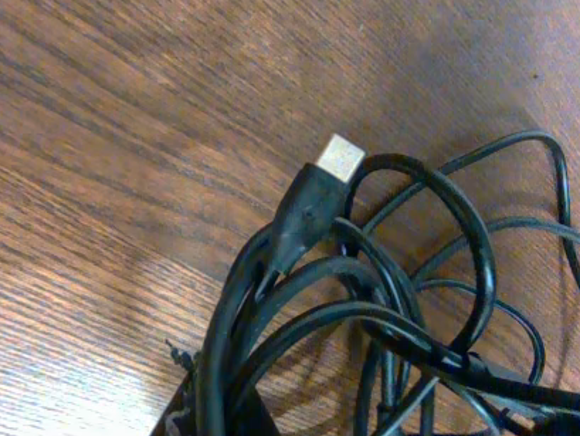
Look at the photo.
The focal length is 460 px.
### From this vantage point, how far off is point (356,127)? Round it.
roughly 14 cm

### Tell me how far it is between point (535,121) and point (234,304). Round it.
roughly 15 cm

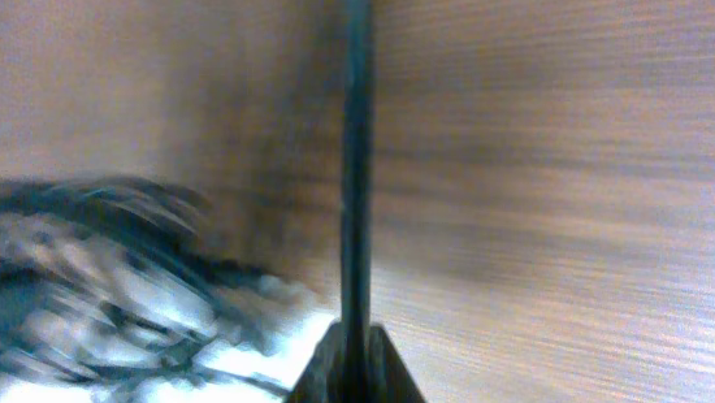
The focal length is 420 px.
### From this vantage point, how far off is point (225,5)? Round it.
roughly 16 cm

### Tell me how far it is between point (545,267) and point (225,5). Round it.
roughly 14 cm

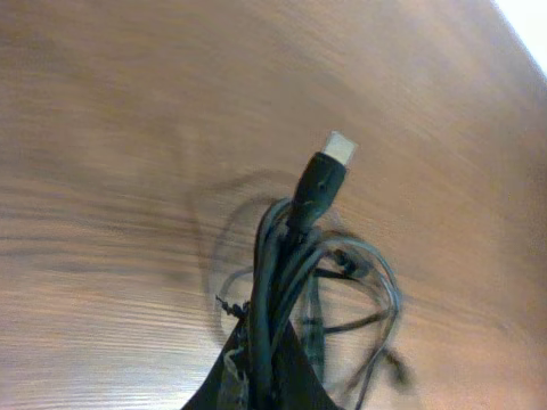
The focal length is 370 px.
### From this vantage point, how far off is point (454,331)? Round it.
roughly 37 cm

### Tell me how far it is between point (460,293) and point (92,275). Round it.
roughly 36 cm

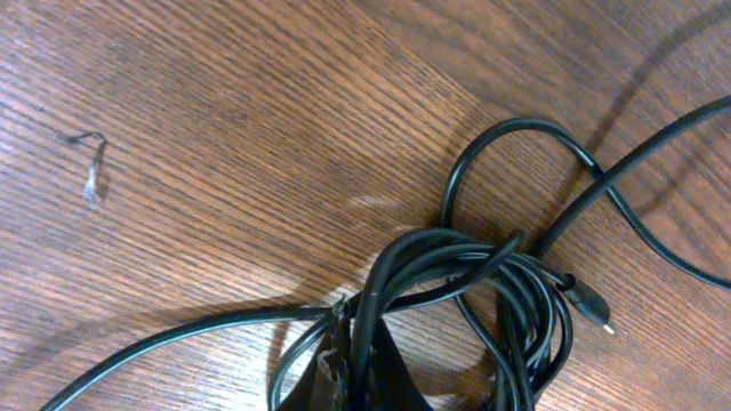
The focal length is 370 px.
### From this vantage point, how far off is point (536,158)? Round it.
roughly 11 cm

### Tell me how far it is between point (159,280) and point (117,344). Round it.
roughly 2 cm

